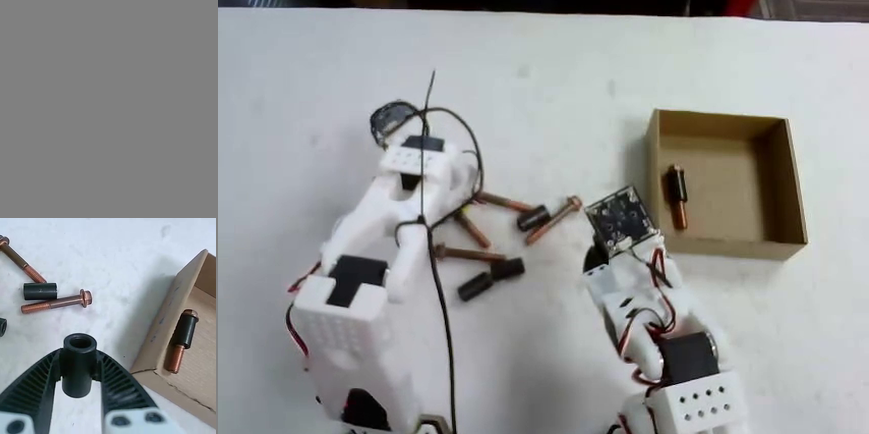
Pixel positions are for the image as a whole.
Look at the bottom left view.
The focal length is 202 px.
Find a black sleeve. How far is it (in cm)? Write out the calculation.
Position in the image: (78, 377)
Endpoints: (78, 333), (78, 397)
Span in pixels = 397 − 333 = 64 px
Physical span ≈ 4.2 cm
Distance = focal length × physical span / span in pixels = 202 × 4.2 / 64 = 13.3 cm
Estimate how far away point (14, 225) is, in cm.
24.0
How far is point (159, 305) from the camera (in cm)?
23.8
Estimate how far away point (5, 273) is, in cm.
21.7
